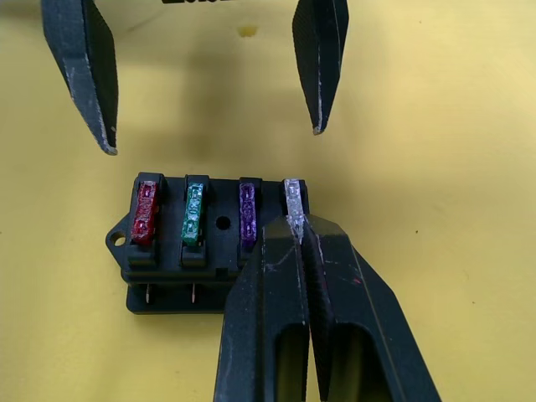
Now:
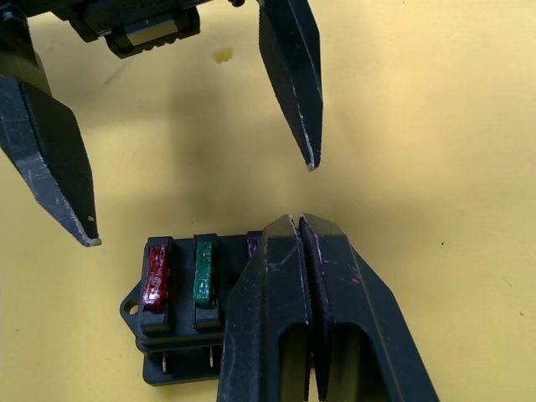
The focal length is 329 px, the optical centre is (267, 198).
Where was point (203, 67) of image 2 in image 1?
[227, 36]
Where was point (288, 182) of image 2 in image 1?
[287, 147]
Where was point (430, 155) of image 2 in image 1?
[421, 151]
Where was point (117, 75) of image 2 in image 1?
[142, 26]
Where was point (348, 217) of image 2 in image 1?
[338, 187]
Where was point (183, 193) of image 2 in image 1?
[185, 137]
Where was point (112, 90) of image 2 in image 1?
[135, 37]
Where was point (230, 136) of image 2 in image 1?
[240, 98]
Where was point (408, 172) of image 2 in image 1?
[398, 161]
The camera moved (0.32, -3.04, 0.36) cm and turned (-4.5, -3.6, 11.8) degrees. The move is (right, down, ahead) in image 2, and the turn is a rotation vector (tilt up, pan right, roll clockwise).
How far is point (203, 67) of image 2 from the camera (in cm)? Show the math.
Match in image 1: (227, 36)
Lens distortion: small
Without the rotation = (227, 36) rotated by (4.5, 3.6, -11.8) degrees = (211, 14)
Disparity in y = 14 - 67 = -53 px
Pixels from centre = 14 - 198 = -184 px
Depth = (focal length * move down - pixels from centre * move ahead) / disparity = (329 * (-3.04) - (-184) * 0.36) / (-53) = (-1000.16 - (-66.24)) / (-53) = -933.92 / (-53) = 17.6 cm
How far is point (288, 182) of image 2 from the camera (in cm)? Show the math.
Match in image 1: (287, 147)
Lens distortion: small
Without the rotation = (287, 147) rotated by (4.5, 3.6, -11.8) degrees = (294, 115)
Disparity in y = 115 - 182 = -67 px
Pixels from centre = 115 - 198 = -83 px
Depth = (focal length * move down - pixels from centre * move ahead) / disparity = (329 * (-3.04) - (-83) * 0.36) / (-67) = (-1000.16 - (-29.88)) / (-67) = -970.28 / (-67) = 14.5 cm
